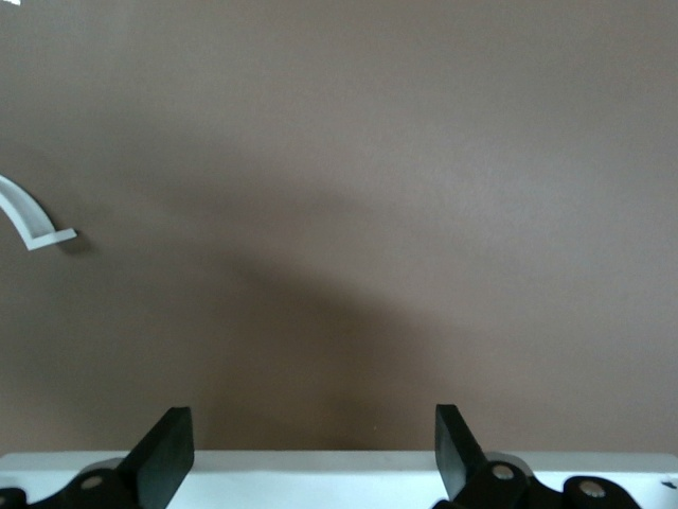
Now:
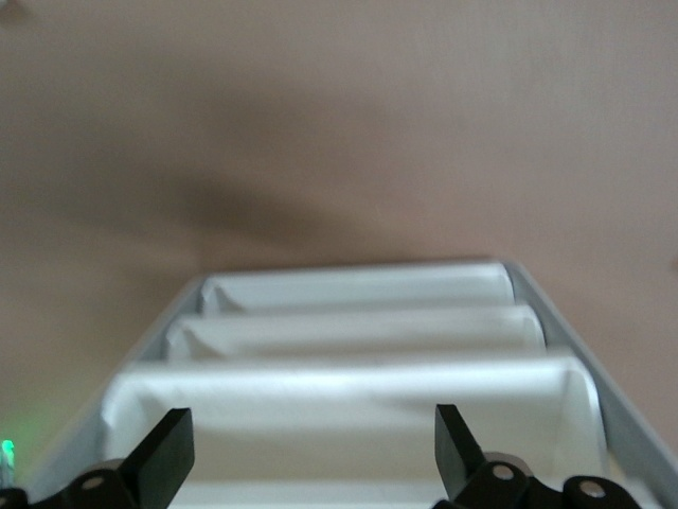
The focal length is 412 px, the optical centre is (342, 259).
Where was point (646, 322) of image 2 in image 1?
out of view
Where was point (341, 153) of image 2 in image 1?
[343, 378]
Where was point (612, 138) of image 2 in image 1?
[573, 383]
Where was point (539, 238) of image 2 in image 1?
hidden
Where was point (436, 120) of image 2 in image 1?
[427, 358]
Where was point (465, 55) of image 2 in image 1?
[453, 312]
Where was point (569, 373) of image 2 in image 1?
out of view
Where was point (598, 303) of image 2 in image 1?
out of view
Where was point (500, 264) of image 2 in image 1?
hidden
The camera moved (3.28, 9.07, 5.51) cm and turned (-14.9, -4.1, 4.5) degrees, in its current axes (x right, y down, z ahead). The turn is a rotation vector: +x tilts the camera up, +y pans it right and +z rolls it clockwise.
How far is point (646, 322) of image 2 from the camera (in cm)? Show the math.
In image 1: out of view, so can't triangulate
Estimated depth ≈ 37.8 cm
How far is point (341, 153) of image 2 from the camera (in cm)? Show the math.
In image 1: (343, 378)
Lens distortion: small
With the camera's turn undone = (343, 378) rotated by (14.9, 4.1, -4.5) degrees = (377, 266)
Parallax in y = 266 - 153 = 113 px
Pixels from centre = 266 - 259 = 7 px
Depth = (focal length × move down - pixels from centre × move ahead) / parallax = (412 × 9.07 - 7 × 5.51) / 113 = (3736.84 - 38.57) / 113 = 3698.27 / 113 = 32.7 cm
